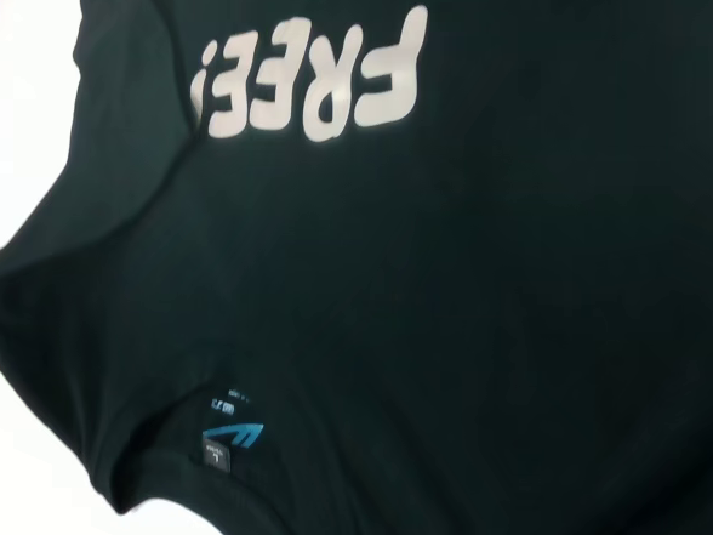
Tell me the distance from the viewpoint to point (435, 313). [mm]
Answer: 263 mm.
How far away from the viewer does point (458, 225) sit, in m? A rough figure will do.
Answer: 0.26 m.
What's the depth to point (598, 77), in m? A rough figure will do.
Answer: 0.23 m.
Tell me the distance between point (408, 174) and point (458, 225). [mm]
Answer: 35 mm.
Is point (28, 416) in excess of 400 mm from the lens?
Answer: Yes.
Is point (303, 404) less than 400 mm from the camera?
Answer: Yes.
